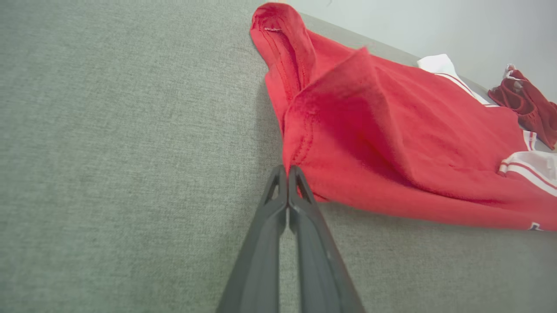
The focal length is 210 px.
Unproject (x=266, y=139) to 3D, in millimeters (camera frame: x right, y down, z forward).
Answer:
(-8, -18, 149)

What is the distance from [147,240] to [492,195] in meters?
0.278

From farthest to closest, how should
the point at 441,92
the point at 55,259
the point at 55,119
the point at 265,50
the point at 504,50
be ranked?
the point at 504,50
the point at 441,92
the point at 265,50
the point at 55,119
the point at 55,259

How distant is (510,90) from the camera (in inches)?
16.10

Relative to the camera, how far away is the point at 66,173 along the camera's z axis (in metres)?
0.101

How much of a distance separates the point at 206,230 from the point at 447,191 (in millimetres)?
193

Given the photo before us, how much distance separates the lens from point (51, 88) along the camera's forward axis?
120mm

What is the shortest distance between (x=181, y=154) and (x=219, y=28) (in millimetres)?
152

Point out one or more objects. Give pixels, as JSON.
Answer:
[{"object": "garment", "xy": [391, 131]}]

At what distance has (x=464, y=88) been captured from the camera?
12.34 inches

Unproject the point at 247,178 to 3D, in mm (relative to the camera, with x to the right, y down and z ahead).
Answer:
(-19, 8, 129)

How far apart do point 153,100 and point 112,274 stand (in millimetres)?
103

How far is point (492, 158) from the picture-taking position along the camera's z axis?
23.8 centimetres

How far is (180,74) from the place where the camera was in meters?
0.155

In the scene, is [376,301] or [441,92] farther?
[441,92]

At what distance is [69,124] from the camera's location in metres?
0.113

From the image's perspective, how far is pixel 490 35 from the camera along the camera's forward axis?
2.020 ft

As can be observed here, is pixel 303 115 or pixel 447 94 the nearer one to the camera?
pixel 303 115
